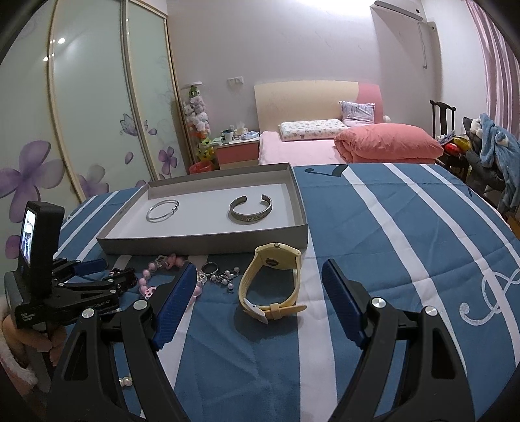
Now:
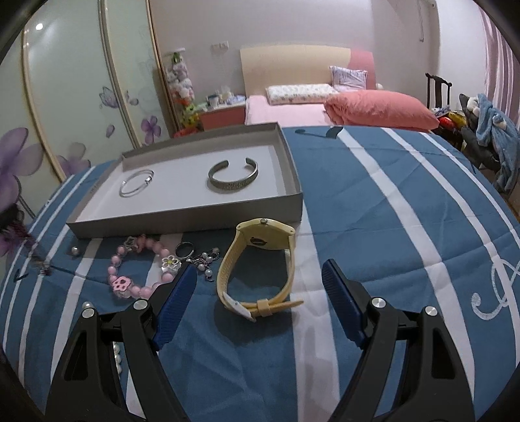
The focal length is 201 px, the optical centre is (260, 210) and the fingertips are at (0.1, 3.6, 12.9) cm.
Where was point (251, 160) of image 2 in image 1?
[266, 197]
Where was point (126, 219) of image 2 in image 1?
[155, 241]
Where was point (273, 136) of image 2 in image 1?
[286, 175]
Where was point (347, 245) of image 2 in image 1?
[345, 266]
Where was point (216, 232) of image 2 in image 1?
[237, 256]
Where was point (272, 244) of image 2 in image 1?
[283, 264]
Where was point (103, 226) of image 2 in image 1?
[132, 244]
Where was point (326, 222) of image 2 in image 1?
[328, 248]
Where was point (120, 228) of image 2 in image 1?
[148, 248]
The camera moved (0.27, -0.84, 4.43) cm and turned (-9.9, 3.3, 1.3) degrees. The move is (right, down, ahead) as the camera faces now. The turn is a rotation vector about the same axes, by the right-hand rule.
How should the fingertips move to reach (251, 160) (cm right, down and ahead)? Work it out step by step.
Same point in image 1: (266, 197)
Lens distortion: small
Corrected for the turn = (266, 197) rotated by (9.9, -3.3, -1.3) degrees = (254, 161)
Shift in x = 254 - 251 = 3 px, too small to triangulate
Depth by eye ~ 27.2 cm
Right of the camera = (x - centre x) * depth / focal length = (251 - 260) * 27.2 / 201 = -1.2 cm
Down from the camera = (y - centre y) * depth / focal length = (160 - 210) * 27.2 / 201 = -6.8 cm
Offset = (right, down, depth) - fingertips = (-1.2, -6.8, 27.2) - (0.1, 3.6, 12.9) = (-1.3, -10.4, 14.3) cm
Is that point where the fingertips would close? no
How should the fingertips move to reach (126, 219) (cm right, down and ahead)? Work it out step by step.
Same point in image 1: (155, 241)
Lens distortion: too large to triangulate
Depth by eye ~ 18.2 cm
Right of the camera ~ -14.4 cm
Down from the camera ~ 1.0 cm
Offset = (right, down, depth) - fingertips = (-14.4, 1.0, 18.2) - (0.1, 3.6, 12.9) = (-14.5, -2.6, 5.3) cm
Is that point where the fingertips would close? no
